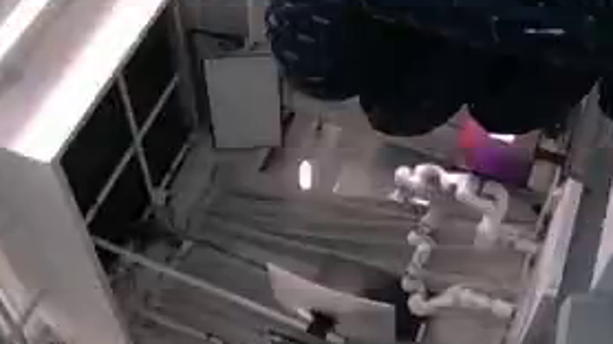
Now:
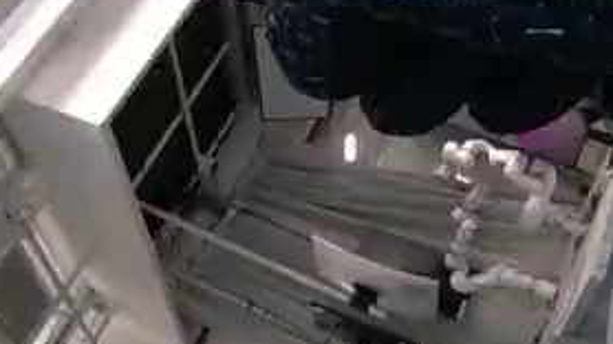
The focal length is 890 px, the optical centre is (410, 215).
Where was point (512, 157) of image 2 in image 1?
[464, 180]
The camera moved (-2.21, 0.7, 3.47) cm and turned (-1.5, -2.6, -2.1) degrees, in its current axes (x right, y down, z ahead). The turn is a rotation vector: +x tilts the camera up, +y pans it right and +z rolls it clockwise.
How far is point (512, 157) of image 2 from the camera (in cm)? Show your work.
Match in image 1: (464, 180)
Lens distortion: small
Corrected for the turn = (464, 180) rotated by (1.5, 2.6, 2.1) degrees = (506, 159)
Disparity in x = 506 - 512 = -6 px, too small to triangulate
Depth ~ 376.5 cm
